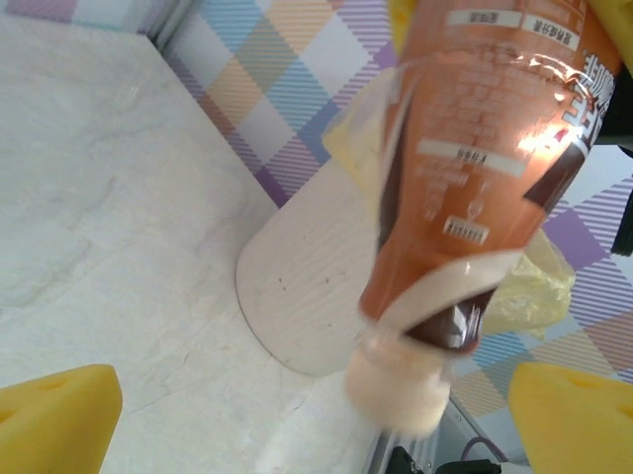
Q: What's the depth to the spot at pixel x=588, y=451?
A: Approximately 6.9 cm
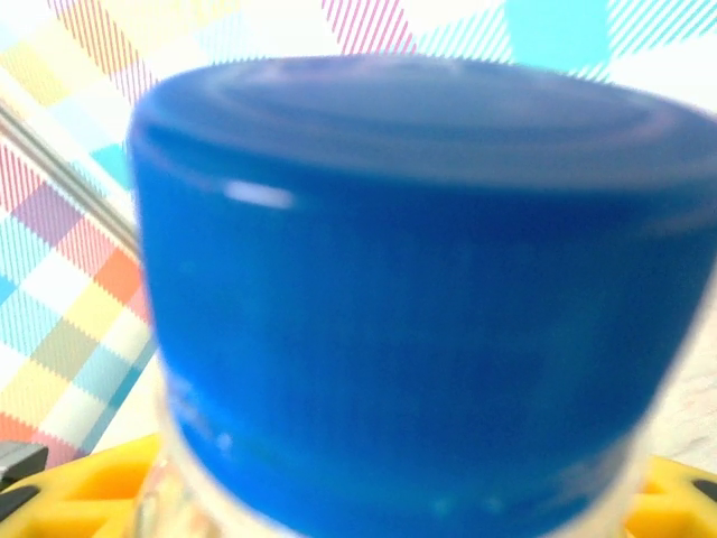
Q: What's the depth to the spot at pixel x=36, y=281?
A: Approximately 75.9 cm
